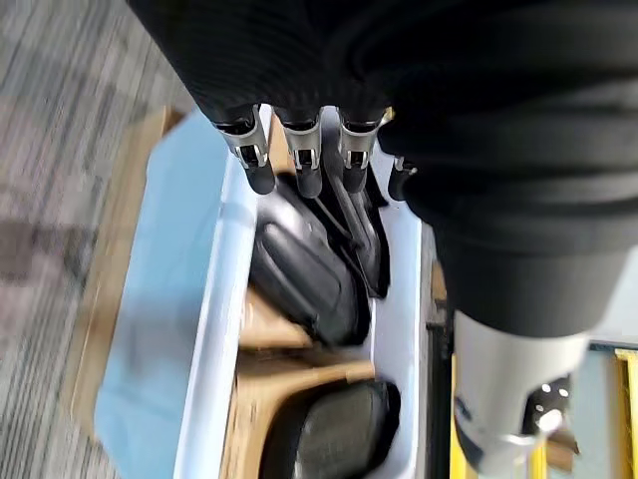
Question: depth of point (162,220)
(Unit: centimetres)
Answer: 35.3 cm.

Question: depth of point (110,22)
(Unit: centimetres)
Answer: 56.5 cm.

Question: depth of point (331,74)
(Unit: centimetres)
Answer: 6.7 cm.

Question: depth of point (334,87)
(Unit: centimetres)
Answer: 7.3 cm.

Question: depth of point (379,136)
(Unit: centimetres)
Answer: 7.2 cm.

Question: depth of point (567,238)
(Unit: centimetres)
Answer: 5.3 cm.

